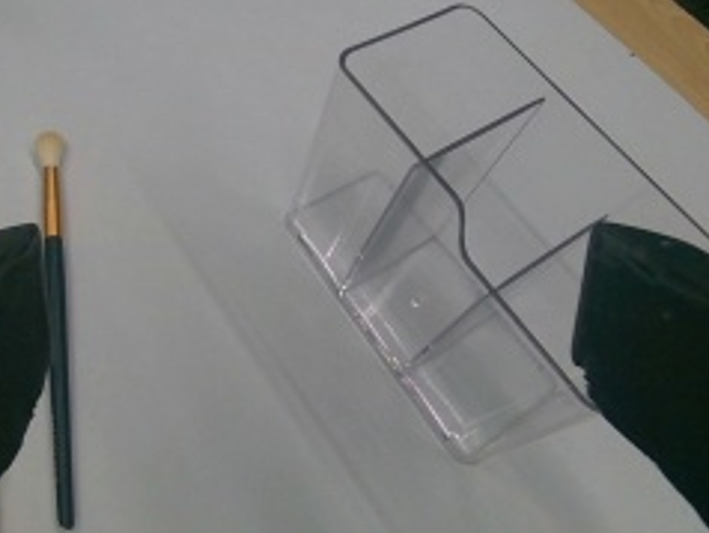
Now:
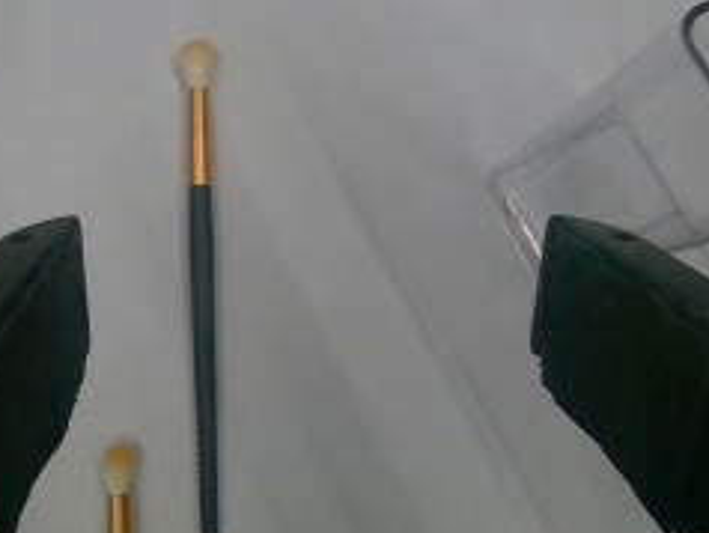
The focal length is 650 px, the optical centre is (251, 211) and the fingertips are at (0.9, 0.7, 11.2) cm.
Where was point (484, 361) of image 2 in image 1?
[296, 358]
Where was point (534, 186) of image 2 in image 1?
[320, 222]
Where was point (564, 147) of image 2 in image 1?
[338, 193]
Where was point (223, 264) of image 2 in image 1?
[74, 298]
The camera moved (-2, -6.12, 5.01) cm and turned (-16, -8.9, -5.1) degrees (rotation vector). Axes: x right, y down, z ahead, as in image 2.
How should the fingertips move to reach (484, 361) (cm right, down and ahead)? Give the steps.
In image 1: (296, 358)
Lens distortion: small
Without the rotation = (296, 358) rotated by (16, 8.9, 5.1) degrees = (392, 183)
Shift in y = 183 - 361 = -178 px
Pixels from centre = 183 - 211 = -28 px
Depth = (focal length · move down - pixels from centre · move ahead) / shift = (650 · (-6.12) - (-28) · 5.01) / (-178) = (-3978 - (-140.28)) / (-178) = -3837.72 / (-178) = 21.6 cm
Right of the camera = (x - centre x) · depth / focal length = (484 - 251) · 21.6 / 650 = 7.7 cm
Down from the camera = (y - centre y) · depth / focal length = (361 - 211) · 21.6 / 650 = 5.0 cm
From the fingertips = (right, down, depth) - fingertips = (7.7, 5.0, 21.6) - (0.9, 0.7, 11.2) = (6.8, 4.3, 10.4) cm
Is that point where the fingertips would close? no
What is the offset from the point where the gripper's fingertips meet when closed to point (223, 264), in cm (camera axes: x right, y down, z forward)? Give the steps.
In image 1: (74, 298)
Lens distortion: small
Without the rotation = (74, 298) rotated by (16, 8.9, 5.1) degrees = (180, 104)
Shift in y = 104 - 264 = -160 px
Pixels from centre = 104 - 211 = -107 px
Depth = (focal length · move down - pixels from centre · move ahead) / shift = (650 · (-6.12) - (-107) · 5.01) / (-160) = (-3978 - (-536.07)) / (-160) = -3441.93 / (-160) = 21.5 cm
Right of the camera = (x - centre x) · depth / focal length = (223 - 251) · 21.5 / 650 = -0.9 cm
Down from the camera = (y - centre y) · depth / focal length = (264 - 211) · 21.5 / 650 = 1.8 cm
From the fingertips = (right, down, depth) - fingertips = (-0.9, 1.8, 21.5) - (0.9, 0.7, 11.2) = (-1.8, 1.1, 10.3) cm
Is that point where the fingertips would close? no
